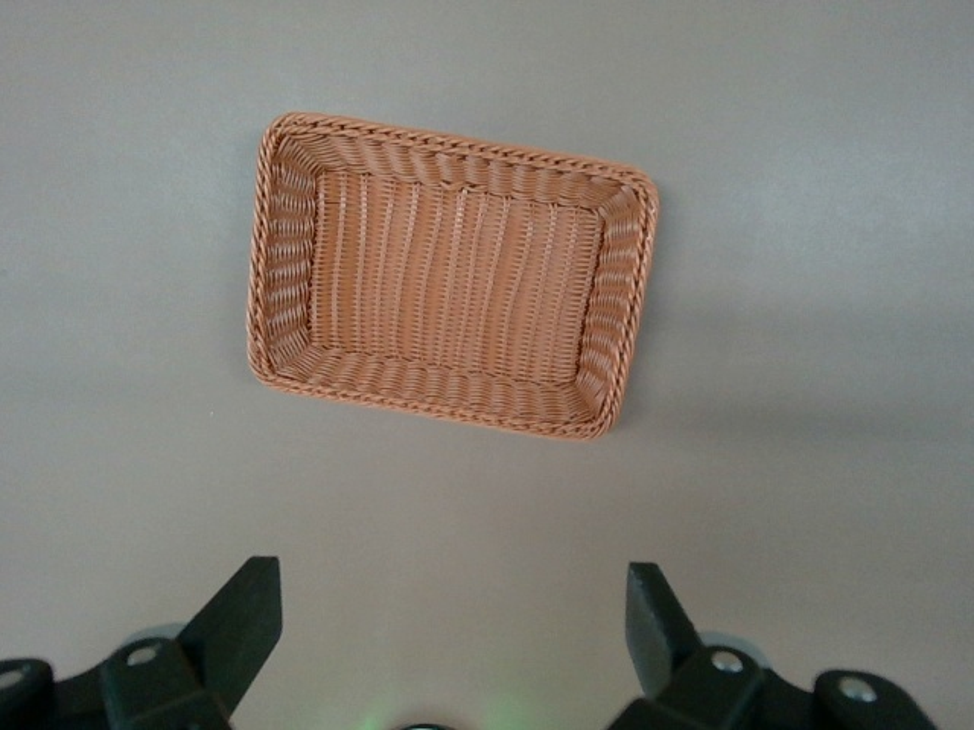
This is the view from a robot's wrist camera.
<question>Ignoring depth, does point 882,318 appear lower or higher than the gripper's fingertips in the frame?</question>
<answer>higher</answer>
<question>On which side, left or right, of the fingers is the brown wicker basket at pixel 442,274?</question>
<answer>left</answer>
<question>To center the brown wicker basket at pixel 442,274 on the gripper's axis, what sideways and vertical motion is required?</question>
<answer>left by 1.5 inches; up by 4.7 inches</answer>
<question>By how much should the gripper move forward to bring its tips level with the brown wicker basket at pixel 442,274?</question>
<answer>16.4 inches</answer>
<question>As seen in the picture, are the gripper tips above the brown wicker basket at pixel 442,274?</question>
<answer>no</answer>
